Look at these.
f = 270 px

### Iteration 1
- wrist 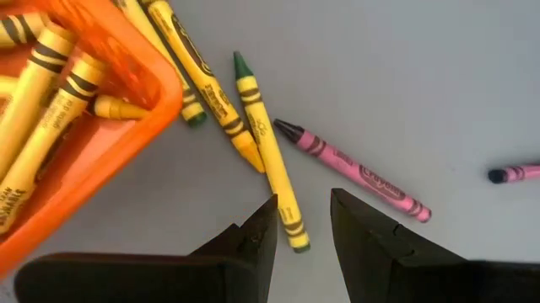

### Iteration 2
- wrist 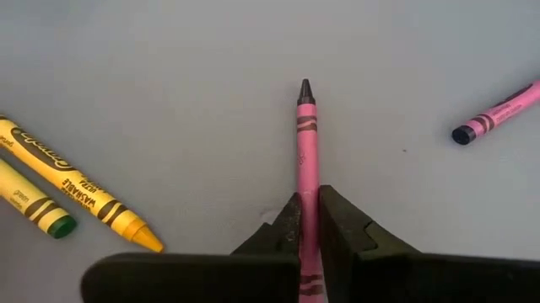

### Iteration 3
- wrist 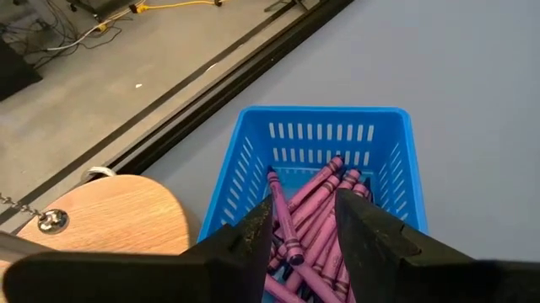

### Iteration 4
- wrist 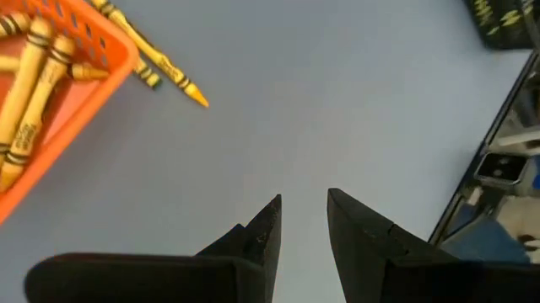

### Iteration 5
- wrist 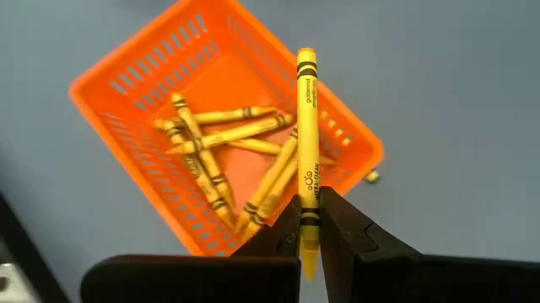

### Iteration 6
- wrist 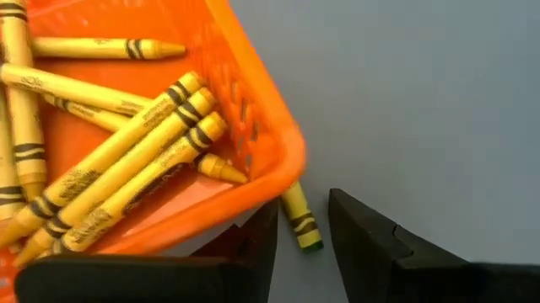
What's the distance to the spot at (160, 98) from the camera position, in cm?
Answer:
10.2 cm.
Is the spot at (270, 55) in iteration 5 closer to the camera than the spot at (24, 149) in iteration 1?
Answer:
No.
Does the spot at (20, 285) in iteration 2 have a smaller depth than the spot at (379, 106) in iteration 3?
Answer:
Yes.
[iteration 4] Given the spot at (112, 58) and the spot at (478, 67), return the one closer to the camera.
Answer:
The spot at (112, 58).
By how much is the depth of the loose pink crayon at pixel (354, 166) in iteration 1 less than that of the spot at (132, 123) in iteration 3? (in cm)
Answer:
144.9 cm.
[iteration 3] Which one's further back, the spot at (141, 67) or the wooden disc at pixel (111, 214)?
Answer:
The spot at (141, 67).
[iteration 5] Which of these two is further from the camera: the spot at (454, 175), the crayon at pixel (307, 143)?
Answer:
The spot at (454, 175).
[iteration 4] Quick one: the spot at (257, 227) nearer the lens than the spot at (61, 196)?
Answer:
Yes.
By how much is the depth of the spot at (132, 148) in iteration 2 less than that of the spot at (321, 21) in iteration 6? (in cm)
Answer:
2.0 cm.
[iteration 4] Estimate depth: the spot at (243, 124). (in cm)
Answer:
21.6 cm.
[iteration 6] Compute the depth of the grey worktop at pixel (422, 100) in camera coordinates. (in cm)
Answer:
12.0 cm.
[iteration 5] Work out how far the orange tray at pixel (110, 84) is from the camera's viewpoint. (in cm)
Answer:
17.6 cm.
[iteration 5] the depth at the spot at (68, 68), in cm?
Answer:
22.8 cm.
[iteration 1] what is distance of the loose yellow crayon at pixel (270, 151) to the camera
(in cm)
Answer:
12.0 cm.
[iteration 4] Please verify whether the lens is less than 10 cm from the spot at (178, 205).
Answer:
No.
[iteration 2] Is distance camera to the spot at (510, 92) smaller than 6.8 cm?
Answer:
No.
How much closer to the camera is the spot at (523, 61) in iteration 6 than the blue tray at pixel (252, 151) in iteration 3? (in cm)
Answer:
7.8 cm.
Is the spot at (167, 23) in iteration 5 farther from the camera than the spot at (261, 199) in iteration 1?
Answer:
Yes.
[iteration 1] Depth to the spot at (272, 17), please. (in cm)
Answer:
12.5 cm.
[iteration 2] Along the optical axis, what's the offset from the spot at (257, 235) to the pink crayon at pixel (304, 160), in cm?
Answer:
3.8 cm.
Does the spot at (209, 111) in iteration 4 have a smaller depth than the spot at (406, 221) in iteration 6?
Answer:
No.
